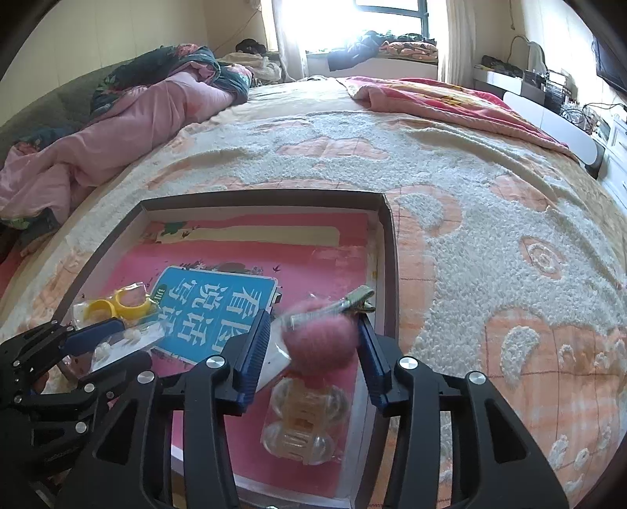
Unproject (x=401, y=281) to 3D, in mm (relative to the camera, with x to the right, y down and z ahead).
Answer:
(71, 19, 178)

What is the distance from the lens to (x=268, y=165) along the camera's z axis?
0.34 m

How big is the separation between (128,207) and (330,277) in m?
0.41

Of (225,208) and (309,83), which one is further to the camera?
(309,83)

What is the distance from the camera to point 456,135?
34.8 centimetres

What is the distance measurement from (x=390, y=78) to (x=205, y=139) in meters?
2.32

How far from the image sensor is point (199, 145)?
0.49m

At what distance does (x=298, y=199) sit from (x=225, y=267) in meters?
0.09

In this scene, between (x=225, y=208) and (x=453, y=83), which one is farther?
(x=453, y=83)

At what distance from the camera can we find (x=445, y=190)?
0.848 feet

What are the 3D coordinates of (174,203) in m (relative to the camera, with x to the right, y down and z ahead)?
(-0.164, -0.065, 0.253)

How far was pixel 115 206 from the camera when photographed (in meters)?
0.35

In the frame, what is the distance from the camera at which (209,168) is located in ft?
1.24

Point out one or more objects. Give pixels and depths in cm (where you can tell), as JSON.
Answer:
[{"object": "pink pom-pom hair clip", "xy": [319, 340], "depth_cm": 10.0}, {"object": "fluffy patterned blanket", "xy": [470, 195], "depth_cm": 24.8}, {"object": "pink quilt", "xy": [117, 129]}]

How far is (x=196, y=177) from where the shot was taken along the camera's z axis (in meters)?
0.36

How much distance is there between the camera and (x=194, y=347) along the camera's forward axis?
151mm

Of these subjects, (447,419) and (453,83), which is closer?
(447,419)

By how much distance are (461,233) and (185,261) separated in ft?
0.91
